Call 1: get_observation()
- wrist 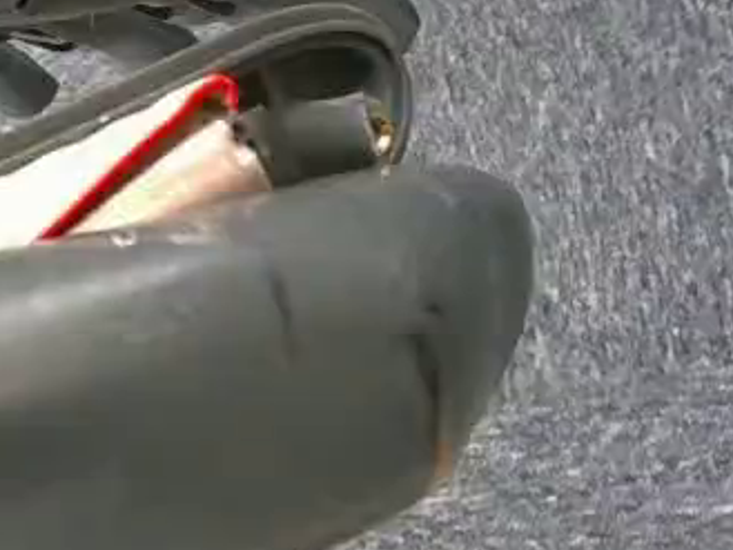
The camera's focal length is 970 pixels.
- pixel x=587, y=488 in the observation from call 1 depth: 39.0 centimetres.
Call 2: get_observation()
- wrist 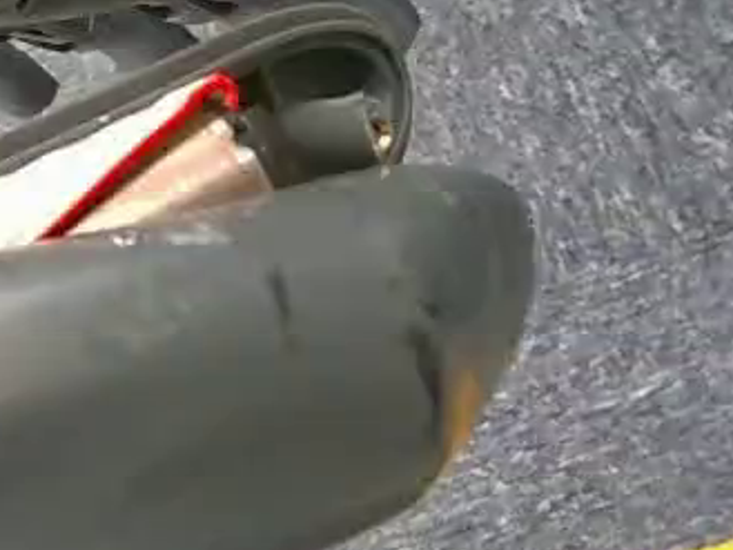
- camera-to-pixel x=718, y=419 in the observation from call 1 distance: 37.9 centimetres.
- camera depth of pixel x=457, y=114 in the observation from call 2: 45.2 centimetres.
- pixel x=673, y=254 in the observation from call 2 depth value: 40.0 centimetres.
